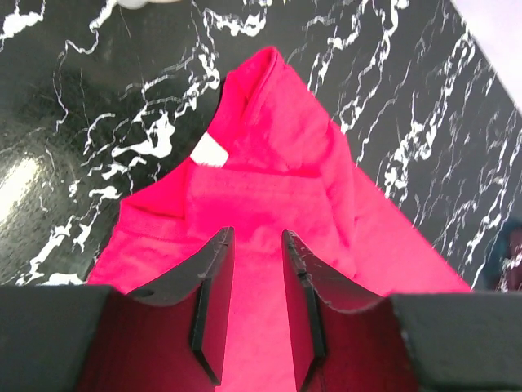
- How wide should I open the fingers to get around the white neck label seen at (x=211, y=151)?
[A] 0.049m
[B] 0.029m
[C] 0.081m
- B
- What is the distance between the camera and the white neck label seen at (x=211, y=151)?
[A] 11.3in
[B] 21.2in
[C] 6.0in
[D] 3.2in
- A
